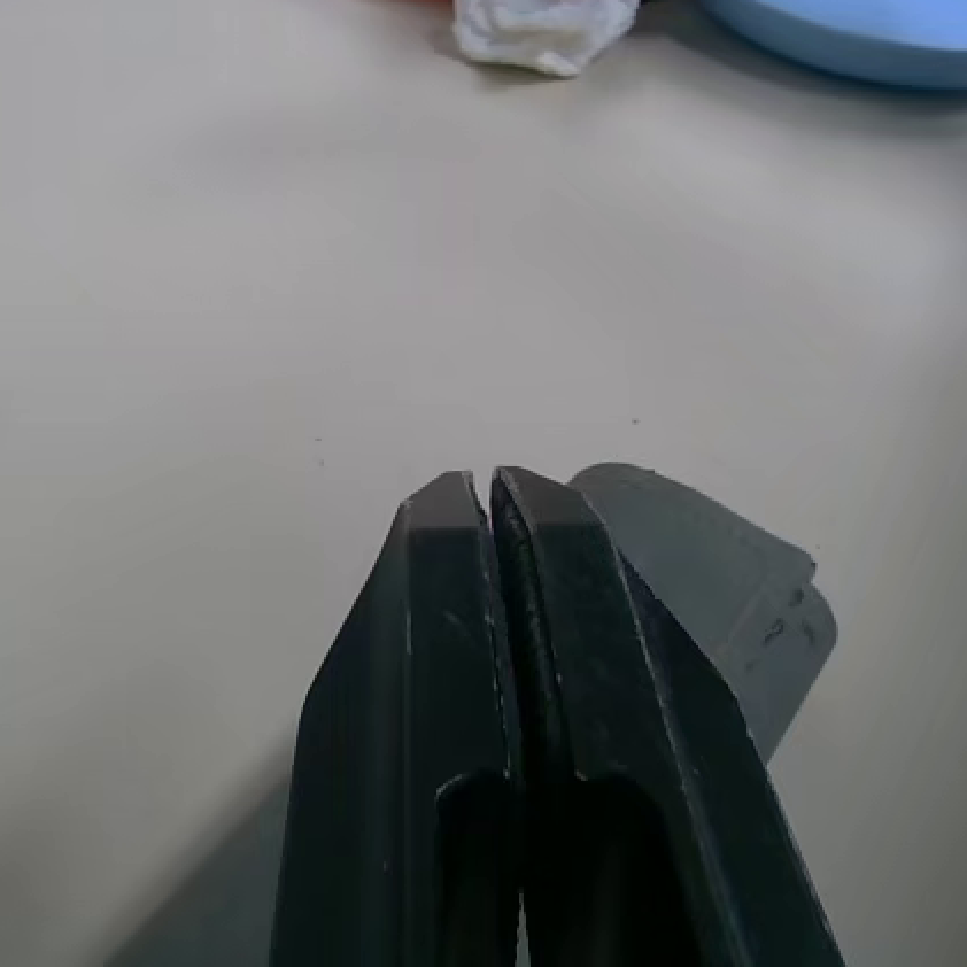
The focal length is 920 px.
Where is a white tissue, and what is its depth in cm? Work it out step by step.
Location: (513, 24)
Opposite edges: (454, 24), (626, 31)
Apparent span = √((626 - 454)² + (31 - 24)²) = 172 px
Real span ≈ 6.9 cm
Distance = focal length × real span / apparent span = 920 × 6.9 / 172 = 36.9 cm
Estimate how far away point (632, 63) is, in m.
0.373
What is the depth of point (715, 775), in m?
0.059
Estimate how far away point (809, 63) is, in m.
0.371
